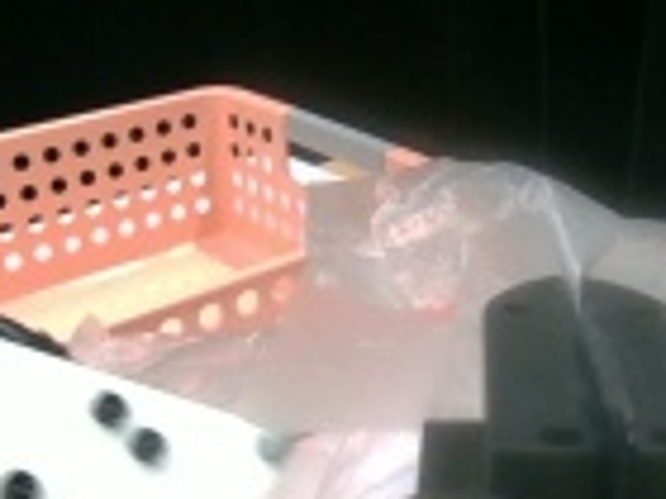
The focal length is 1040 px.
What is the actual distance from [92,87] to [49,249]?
776 mm

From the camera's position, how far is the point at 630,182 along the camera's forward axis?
1.55 m

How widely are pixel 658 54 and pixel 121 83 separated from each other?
757mm

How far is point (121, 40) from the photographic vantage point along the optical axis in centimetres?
128.5

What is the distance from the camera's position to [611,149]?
1553mm

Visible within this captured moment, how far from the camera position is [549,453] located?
7.8cm

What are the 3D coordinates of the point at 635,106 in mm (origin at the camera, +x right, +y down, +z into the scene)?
(448, -211, 1501)

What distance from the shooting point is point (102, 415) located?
151 mm

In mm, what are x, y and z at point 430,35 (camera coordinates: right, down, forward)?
(152, -319, 1577)

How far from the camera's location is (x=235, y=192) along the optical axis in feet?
1.89

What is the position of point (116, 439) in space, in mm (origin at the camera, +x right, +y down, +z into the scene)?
(-30, 27, 150)

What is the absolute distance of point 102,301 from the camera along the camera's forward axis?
526mm

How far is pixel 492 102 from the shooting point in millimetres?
1602

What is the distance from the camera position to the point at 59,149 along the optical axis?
52.7 centimetres
